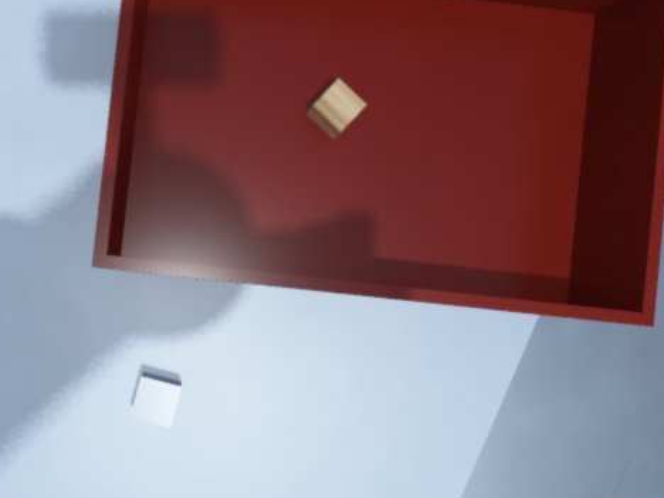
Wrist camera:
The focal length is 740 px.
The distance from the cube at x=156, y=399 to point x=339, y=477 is 4.2 inches.
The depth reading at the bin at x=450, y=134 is 16.0 inches.
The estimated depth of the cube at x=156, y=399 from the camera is 14.0 inches.
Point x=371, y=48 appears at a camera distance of 15.8 inches.
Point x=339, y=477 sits 15.4 inches from the camera.
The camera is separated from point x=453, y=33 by 16.1 inches.
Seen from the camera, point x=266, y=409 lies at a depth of 15.2 inches.
